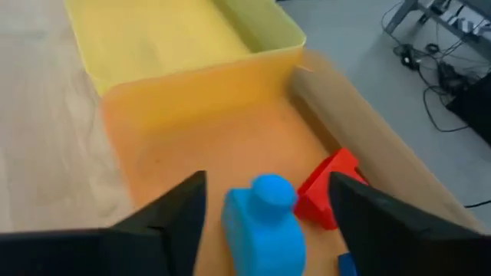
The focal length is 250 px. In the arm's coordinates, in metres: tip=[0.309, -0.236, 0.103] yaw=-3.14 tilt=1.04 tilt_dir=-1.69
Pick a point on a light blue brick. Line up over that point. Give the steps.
Light blue brick: pixel (264, 218)
Spot straight below the gripper: (244, 224)
Offset right in the image ≈ 0.010 m
Offset up in the image ≈ 0.002 m
Image right, in the arm's axes = (cos(yaw), sin(yaw)) = (cos(-3.14), sin(-3.14)) = (-1.000, -0.002)
Image up, in the arm's axes = (-sin(yaw), cos(yaw)) = (0.002, -1.000)
Move = offset right × image right + offset up × image up = 0.010 × (-1.000, -0.002) + 0.002 × (0.002, -1.000) = (-0.010, -0.002) m
Goal = tip + move = (0.309, -0.236) + (-0.010, -0.002) = (0.299, -0.238) m
Distance to move = √((-0.010)² + (-0.002)²) = 0.010 m
Already lined up (within 0.02 m)? 0.010 < 0.02, so yes
